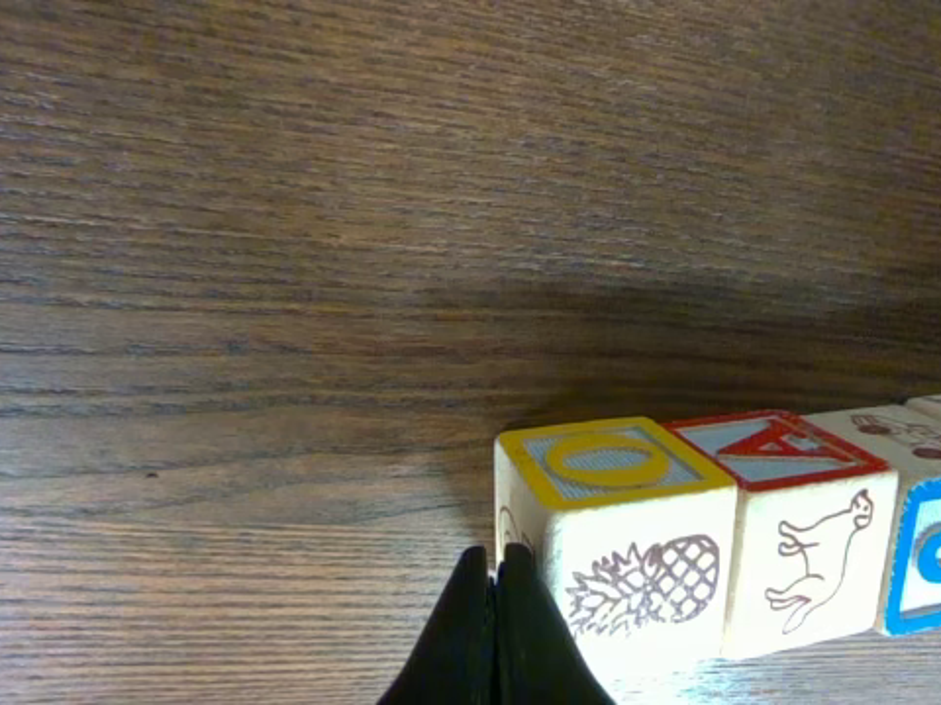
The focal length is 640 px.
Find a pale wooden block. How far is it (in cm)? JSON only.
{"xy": [816, 486], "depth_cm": 9.7}
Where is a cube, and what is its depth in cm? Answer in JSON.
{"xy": [614, 498], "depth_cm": 9.0}
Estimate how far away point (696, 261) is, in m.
0.116
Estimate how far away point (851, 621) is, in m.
0.106
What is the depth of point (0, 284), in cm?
8.9
